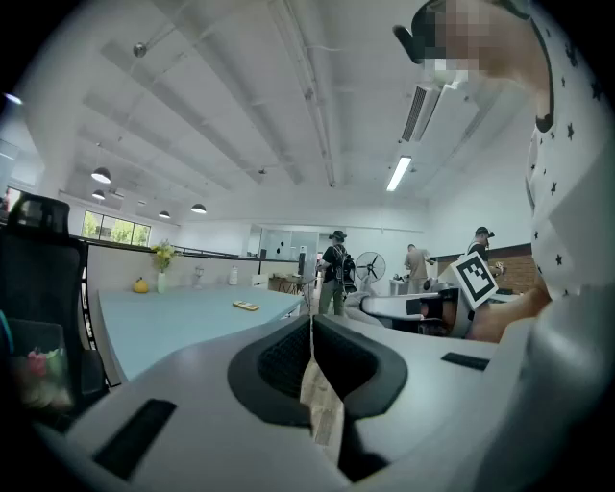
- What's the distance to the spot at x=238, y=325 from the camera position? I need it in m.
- Roughly 0.55 m from the viewpoint.
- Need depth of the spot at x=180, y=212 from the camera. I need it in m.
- About 5.49 m from the camera.
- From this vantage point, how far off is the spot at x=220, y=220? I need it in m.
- Around 5.12 m.
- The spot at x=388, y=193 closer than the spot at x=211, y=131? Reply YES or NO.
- NO
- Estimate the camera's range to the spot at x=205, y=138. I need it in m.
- Around 2.50 m.
